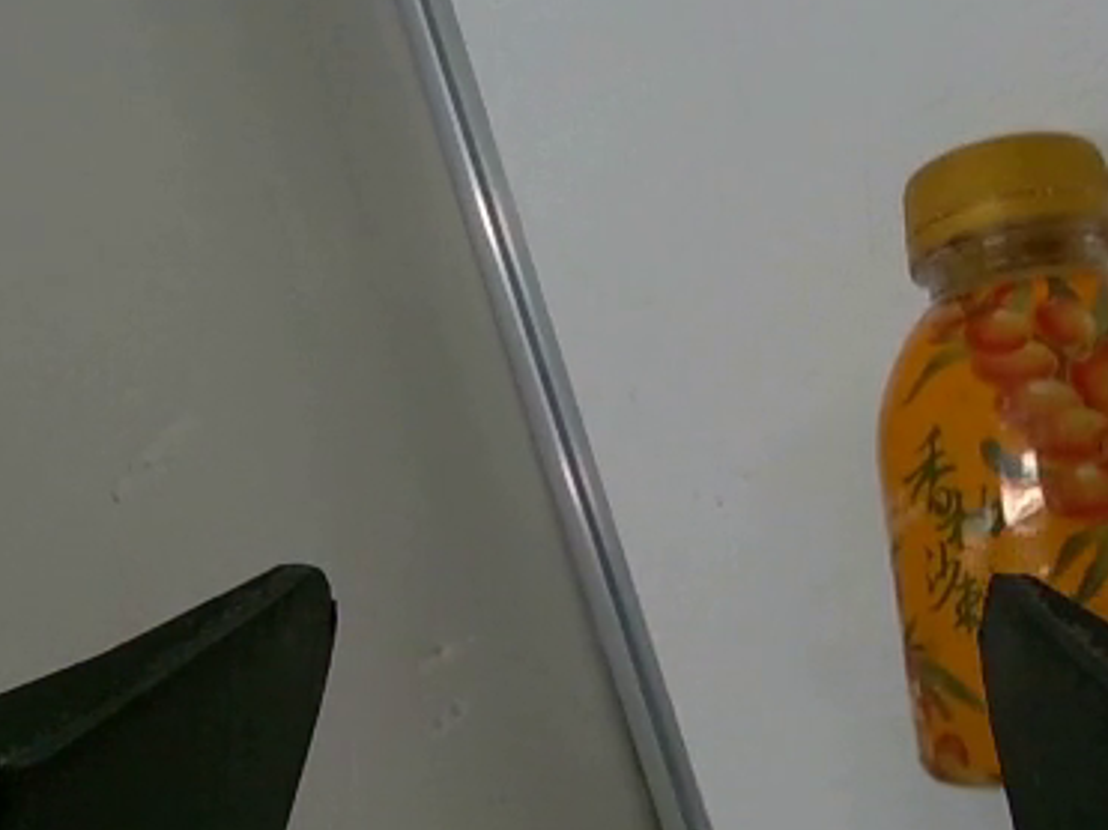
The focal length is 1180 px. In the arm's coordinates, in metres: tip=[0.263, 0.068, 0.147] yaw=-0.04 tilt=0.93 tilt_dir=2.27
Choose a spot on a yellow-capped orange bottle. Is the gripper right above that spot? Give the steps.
Yellow-capped orange bottle: pixel (1058, 455)
Where the gripper would land: (951, 484)
Gap right in the image ≈ 0.017 m
Gap up in the image ≈ 0.007 m
Image right, in the arm's axes = (cos(yaw), sin(yaw)) = (cos(-0.04), sin(-0.04)) = (0.999, -0.040)
Image up, in the arm's axes = (-sin(yaw), cos(yaw)) = (0.040, 0.999)
Move = gap right × image right + gap up × image up = 0.017 × (0.999, -0.040) + 0.007 × (0.040, 0.999) = (0.017, 0.006) m
New position = tip + move = (0.263, 0.068) + (0.017, 0.006) = (0.280, 0.074) m
Distance to move = √(0.017² + 0.006²) = 0.018 m
Lined up (within 0.02 m)? 0.018 < 0.02, so yes
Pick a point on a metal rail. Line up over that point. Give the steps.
Metal rail: pixel (542, 425)
Where the gripper would land: (951, 484)
Gap right in the image ≈ -0.242 m
Gap up in the image ≈ -0.043 m, after correcting for the viewing angle (in raw pixels, the point is above the landing spot)
Image right, in the arm's axes = (cos(yaw), sin(yaw)) = (cos(-0.04), sin(-0.04)) = (0.999, -0.040)
Image up, in the arm's axes = (-sin(yaw), cos(yaw)) = (0.040, 0.999)
Move = gap right × image right + gap up × image up = -0.242 × (0.999, -0.040) + (-0.043) × (0.040, 0.999) = (-0.243, -0.033) m
New position = tip + move = (0.263, 0.068) + (-0.243, -0.033) = (0.020, 0.035) m
Distance to move = √((-0.243)² + (-0.033)²) = 0.245 m
Lined up before moving (within 0.02 m)? 0.245 ≥ 0.02, so no
